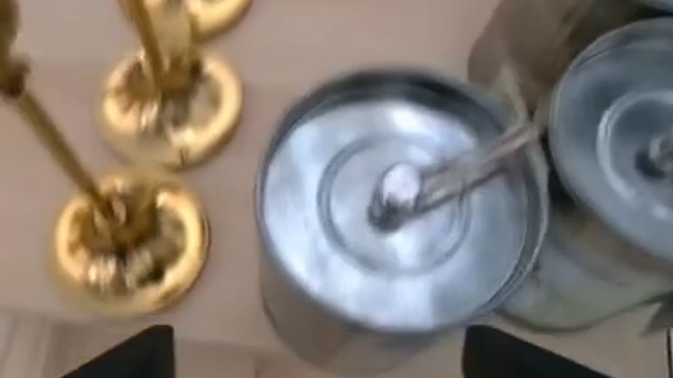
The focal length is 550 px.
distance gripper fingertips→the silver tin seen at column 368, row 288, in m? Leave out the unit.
0.036
